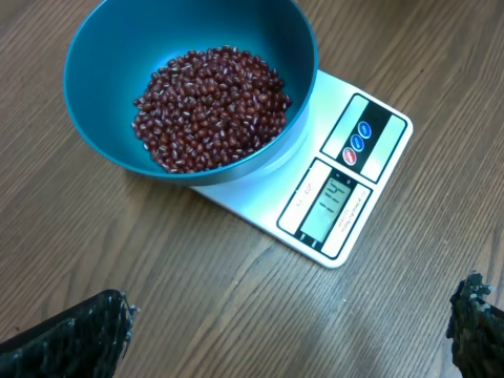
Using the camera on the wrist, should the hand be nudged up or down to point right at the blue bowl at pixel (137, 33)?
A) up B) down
A)

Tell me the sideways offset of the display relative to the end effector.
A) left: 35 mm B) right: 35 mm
B)

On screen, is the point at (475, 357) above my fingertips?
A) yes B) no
B)

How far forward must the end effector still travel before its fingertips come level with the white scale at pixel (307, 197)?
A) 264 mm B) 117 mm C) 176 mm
C)

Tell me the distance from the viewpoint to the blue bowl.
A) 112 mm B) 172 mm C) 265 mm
C)

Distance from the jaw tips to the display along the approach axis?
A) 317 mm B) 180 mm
B)

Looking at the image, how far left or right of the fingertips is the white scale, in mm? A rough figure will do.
Right: 11 mm

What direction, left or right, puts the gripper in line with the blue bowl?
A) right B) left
B)

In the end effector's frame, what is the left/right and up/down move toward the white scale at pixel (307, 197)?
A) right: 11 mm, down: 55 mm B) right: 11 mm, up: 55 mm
A)

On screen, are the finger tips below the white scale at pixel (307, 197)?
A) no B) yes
B)

